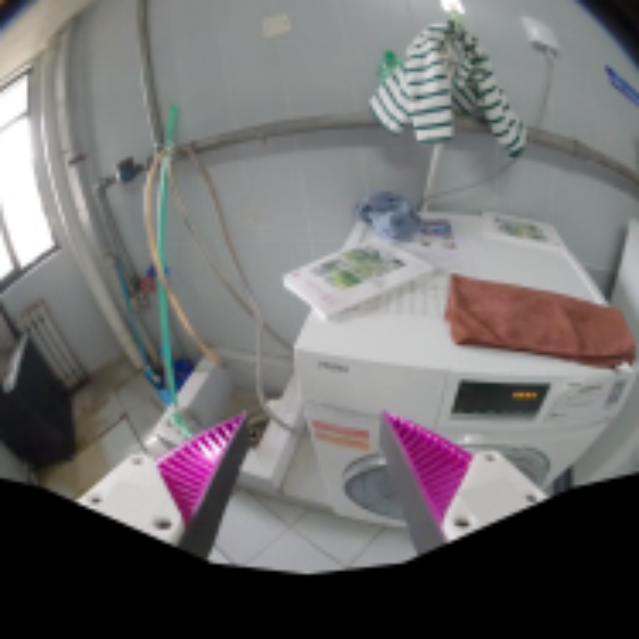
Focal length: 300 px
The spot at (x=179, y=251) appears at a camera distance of 118.2 centimetres.
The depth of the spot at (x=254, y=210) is 97.2 centimetres.
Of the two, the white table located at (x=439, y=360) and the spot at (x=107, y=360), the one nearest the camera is the white table located at (x=439, y=360).
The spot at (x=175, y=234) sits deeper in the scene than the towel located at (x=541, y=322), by 78.2 centimetres.
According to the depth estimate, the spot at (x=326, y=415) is 45.8 centimetres from the camera.
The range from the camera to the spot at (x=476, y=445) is 38.4 centimetres.
